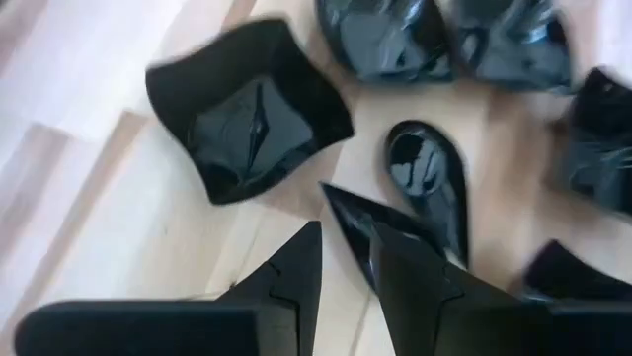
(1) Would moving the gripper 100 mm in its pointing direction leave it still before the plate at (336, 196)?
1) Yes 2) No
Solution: 2
